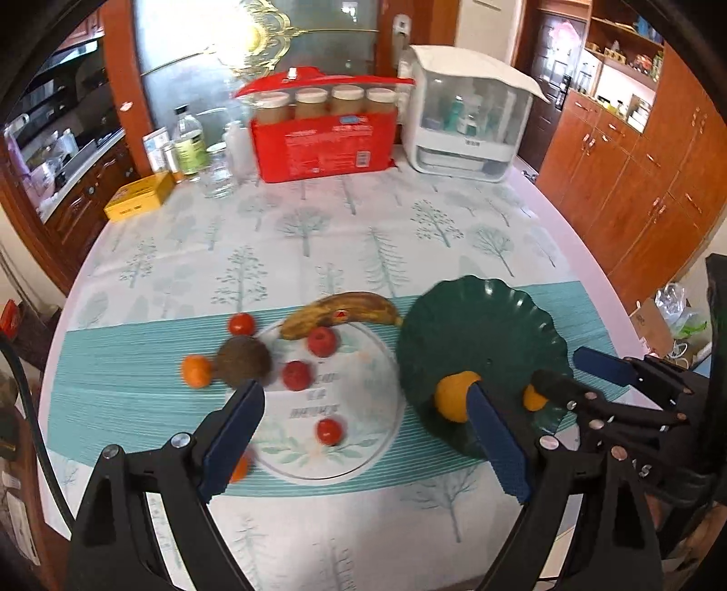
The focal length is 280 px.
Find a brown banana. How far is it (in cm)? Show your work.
Position in the image: (352, 306)
Edge pixels: (284, 321), (393, 306)
Size in the image = √((393 − 284)² + (321 − 306)²) = 110 px
Actual size ≈ 13.1 cm
Distance = focal length × actual size ÷ size in the image = 280 × 13.1 ÷ 110 = 33.3 cm
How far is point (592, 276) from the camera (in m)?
0.429
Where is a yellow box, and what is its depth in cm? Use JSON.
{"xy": [142, 196], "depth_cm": 45.6}
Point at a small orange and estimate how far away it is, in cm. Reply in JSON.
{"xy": [195, 368], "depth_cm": 26.8}
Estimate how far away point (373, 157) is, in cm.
52.8
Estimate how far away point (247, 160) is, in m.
0.538
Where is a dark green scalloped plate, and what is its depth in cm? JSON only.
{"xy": [485, 327], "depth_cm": 34.2}
